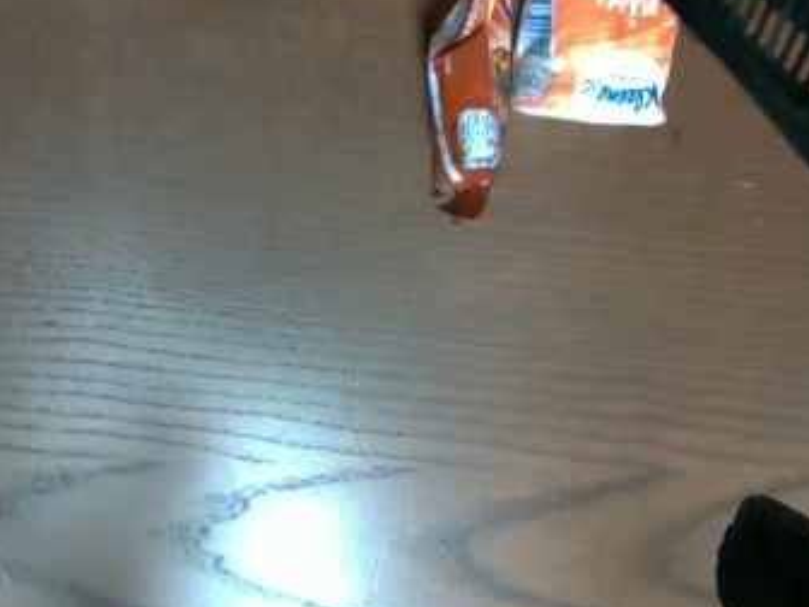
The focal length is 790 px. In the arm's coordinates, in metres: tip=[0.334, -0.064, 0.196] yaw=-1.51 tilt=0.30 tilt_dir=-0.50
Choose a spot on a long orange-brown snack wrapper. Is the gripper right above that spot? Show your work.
Long orange-brown snack wrapper: pixel (475, 90)
Going straight down, the gripper lands at: (255, 242)
Gap right in the picture ≈ 0.070 m
Gap up in the picture ≈ 0.057 m
Picture right, in the arm's axes = (cos(yaw), sin(yaw)) = (cos(-1.51), sin(-1.51)) = (0.061, -0.998)
Picture up, in the arm's axes = (-sin(yaw), cos(yaw)) = (0.998, 0.061)
Move = gap right × picture right + gap up × picture up = 0.070 × (0.061, -0.998) + 0.057 × (0.998, 0.061) = (0.061, -0.066) m
New position = tip + move = (0.334, -0.064) + (0.061, -0.066) = (0.395, -0.130) m
Distance to move = √(0.061² + (-0.066)²) = 0.090 m
Lined up (within 0.02 m)? 0.090 ≥ 0.02, so no
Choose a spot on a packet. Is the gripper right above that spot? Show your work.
Packet: pixel (598, 20)
Going straight down, the gripper lands at: (255, 242)
Gap right in the picture ≈ 0.113 m
Gap up in the picture ≈ 0.080 m
Picture right, in the arm's axes = (cos(yaw), sin(yaw)) = (cos(-1.51), sin(-1.51)) = (0.061, -0.998)
Picture up, in the arm's axes = (-sin(yaw), cos(yaw)) = (0.998, 0.061)
Move = gap right × picture right + gap up × picture up = 0.113 × (0.061, -0.998) + 0.080 × (0.998, 0.061) = (0.087, -0.108) m
New position = tip + move = (0.334, -0.064) + (0.087, -0.108) = (0.421, -0.172) m
Distance to move = √(0.087² + (-0.108)²) = 0.139 m
Lined up (within 0.02 m)? 0.139 ≥ 0.02, so no
